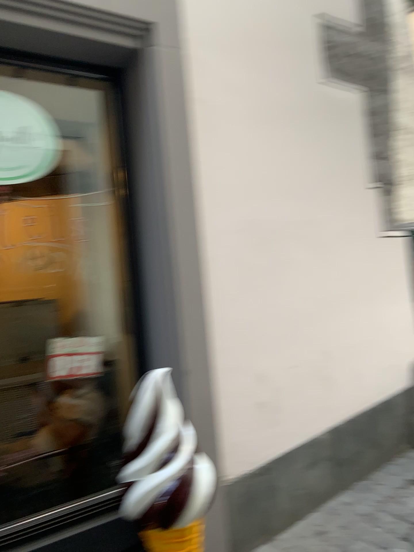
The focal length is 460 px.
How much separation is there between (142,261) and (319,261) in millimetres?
952

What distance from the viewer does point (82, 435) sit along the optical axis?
2908mm

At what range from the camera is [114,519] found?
184 cm

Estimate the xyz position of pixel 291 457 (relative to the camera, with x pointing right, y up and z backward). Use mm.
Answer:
(396, -873, -2143)

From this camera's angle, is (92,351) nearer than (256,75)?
Yes

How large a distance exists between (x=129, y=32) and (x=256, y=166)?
776 mm

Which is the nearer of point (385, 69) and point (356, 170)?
point (356, 170)

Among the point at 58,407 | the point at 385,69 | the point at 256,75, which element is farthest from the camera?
the point at 58,407

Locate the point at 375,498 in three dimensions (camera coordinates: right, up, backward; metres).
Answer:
(0.80, -1.07, -2.16)

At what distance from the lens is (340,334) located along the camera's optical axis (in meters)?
2.40

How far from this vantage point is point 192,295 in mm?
1887

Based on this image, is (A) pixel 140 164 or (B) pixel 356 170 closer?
(A) pixel 140 164

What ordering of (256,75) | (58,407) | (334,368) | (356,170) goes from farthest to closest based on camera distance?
(58,407) > (356,170) > (334,368) > (256,75)

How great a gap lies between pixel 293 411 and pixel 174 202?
113 centimetres

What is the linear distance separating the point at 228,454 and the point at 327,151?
1.59 m

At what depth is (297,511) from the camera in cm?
212

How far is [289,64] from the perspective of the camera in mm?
2293

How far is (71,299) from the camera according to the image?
4211 mm

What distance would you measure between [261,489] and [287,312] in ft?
2.61

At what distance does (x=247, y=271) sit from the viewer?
6.79ft

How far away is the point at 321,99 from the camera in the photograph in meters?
2.42

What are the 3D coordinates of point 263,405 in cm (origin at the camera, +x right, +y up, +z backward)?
(26, -61, -207)

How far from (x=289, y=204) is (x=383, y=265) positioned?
2.72 ft
